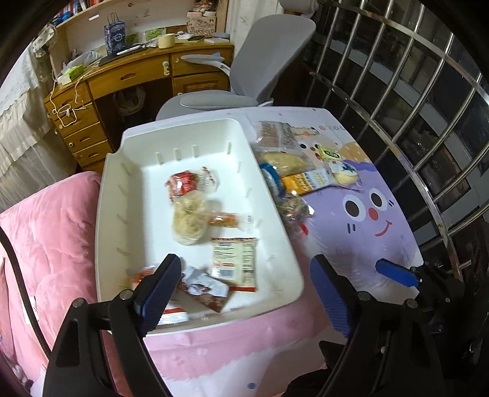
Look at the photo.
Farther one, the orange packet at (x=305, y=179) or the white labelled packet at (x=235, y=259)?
Probably the orange packet.
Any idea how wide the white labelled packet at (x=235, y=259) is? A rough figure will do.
I'd say 6cm.
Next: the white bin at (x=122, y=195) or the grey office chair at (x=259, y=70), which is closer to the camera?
It's the white bin.
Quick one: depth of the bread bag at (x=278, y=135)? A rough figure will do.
Around 37cm.
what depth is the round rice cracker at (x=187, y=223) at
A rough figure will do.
26cm from the camera.
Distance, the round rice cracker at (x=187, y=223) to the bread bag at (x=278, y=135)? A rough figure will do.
I get 25cm.
